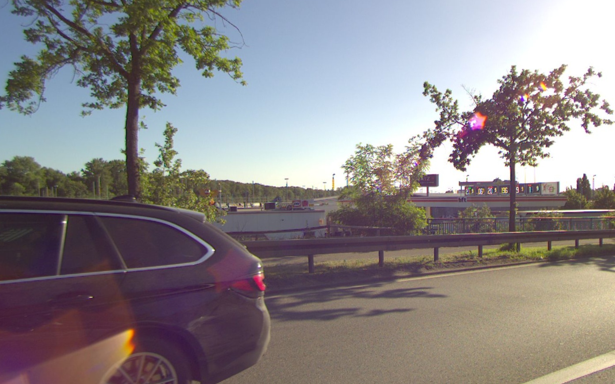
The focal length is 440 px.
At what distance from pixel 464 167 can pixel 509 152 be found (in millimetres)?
1992

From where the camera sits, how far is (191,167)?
11.8 meters

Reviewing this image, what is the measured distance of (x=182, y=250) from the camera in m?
3.38

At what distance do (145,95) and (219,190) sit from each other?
31.7 meters

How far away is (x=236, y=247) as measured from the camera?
3.23m

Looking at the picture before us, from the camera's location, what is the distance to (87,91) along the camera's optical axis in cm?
811

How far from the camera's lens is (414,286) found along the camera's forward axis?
7.96 meters

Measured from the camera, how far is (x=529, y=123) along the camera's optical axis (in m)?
14.2

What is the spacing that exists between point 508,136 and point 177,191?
11.0m

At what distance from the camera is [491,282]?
28.7ft

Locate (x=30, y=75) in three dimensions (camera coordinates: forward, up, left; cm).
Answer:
(806, 195, 484)

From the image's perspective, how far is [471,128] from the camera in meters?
14.0

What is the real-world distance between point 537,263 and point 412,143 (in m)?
6.57

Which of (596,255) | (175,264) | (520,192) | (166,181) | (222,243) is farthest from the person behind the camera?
(520,192)

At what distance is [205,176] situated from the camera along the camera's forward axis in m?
13.0

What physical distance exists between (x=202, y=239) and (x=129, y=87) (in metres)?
5.33

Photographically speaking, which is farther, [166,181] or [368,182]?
[368,182]

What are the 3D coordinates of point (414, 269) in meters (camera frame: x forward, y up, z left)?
(9.69, -1.68, -2.44)

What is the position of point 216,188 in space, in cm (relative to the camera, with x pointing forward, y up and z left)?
(3684, 26, 752)

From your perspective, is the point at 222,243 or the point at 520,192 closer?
the point at 222,243

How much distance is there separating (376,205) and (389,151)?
205 cm

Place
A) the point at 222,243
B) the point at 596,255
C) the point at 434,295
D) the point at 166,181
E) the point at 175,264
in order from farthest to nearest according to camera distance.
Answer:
the point at 596,255 → the point at 166,181 → the point at 434,295 → the point at 175,264 → the point at 222,243

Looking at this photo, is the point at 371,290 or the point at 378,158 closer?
the point at 371,290
